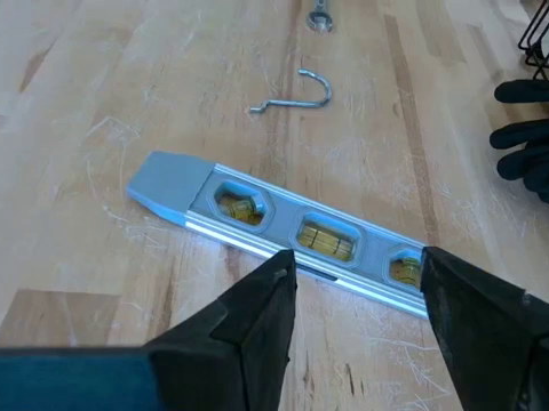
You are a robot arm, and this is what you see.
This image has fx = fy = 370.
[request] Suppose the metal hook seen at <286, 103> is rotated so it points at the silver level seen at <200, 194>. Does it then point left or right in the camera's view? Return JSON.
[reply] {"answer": "left"}
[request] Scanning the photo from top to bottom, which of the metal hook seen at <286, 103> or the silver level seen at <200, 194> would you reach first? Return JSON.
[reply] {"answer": "the metal hook"}
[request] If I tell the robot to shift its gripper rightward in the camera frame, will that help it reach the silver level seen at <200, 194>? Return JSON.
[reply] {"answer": "no"}
